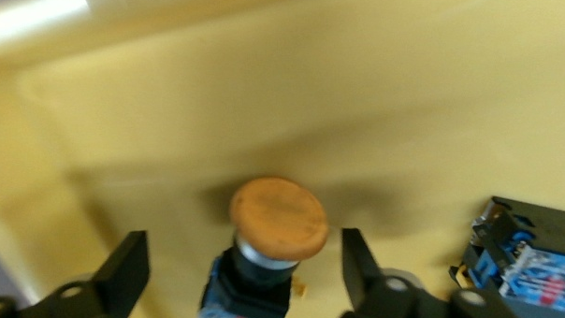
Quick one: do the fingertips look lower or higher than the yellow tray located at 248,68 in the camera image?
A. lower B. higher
A

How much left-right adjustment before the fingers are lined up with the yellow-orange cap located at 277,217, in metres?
right 0.014 m

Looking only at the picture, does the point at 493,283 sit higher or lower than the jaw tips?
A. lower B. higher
A

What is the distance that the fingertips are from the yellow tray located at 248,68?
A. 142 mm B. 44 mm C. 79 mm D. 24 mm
C

